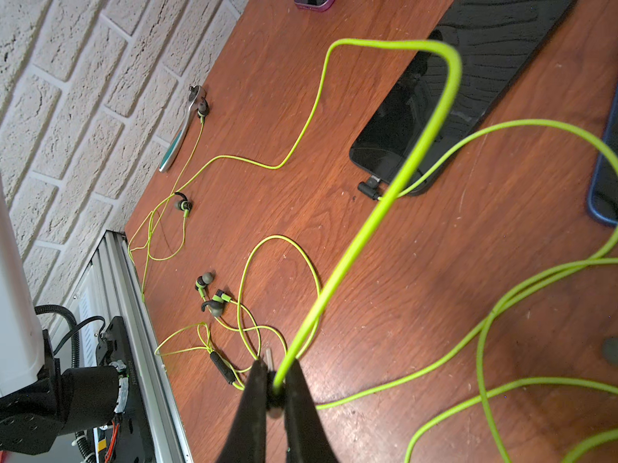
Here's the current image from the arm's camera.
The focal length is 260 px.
pixel [203, 340] range from camera: 247 mm
pixel [174, 263] behind pixel [525, 64] (depth): 153 mm
more remote of pixel [136, 410] and pixel [228, 110]: Pixel [228, 110]
pixel [488, 377] camera range: 146 mm
3D distance between pixel [174, 263] and pixel [136, 410]: 157 mm
